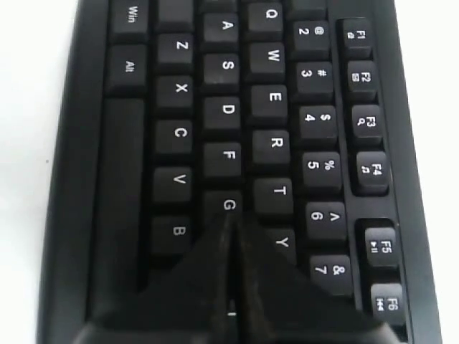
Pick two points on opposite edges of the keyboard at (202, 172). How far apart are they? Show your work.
True span ≈ 14.3 cm
Opposite edges: (53, 172), (417, 172)
Span in the image = 417 - 53 = 364 px
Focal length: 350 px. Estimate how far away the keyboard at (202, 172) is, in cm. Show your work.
Depth = focal length * true span / span in the image = 350 * 14.3 / 364 = 13.8 cm
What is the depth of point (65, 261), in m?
0.131
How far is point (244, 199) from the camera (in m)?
0.133
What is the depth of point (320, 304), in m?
0.063
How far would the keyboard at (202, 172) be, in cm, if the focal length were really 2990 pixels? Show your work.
Depth = focal length * true span / span in the image = 2990 * 14.3 / 364 = 117.5 cm
